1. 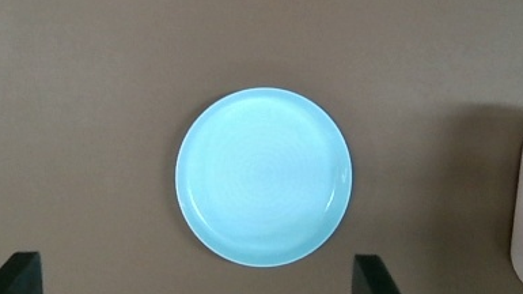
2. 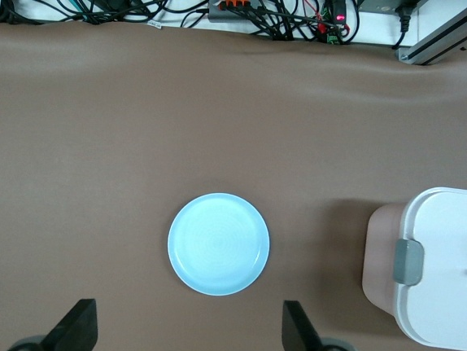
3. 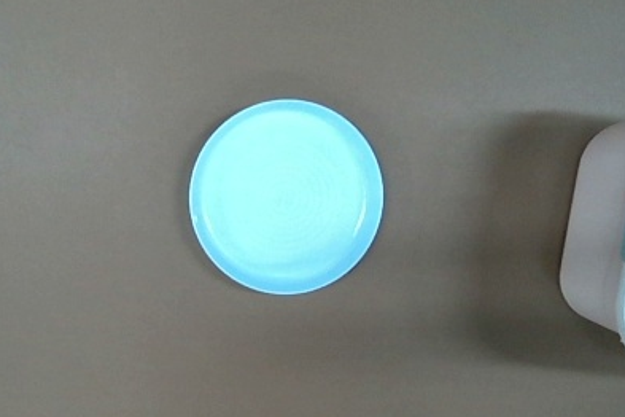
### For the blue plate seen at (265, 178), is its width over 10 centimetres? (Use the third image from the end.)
Yes

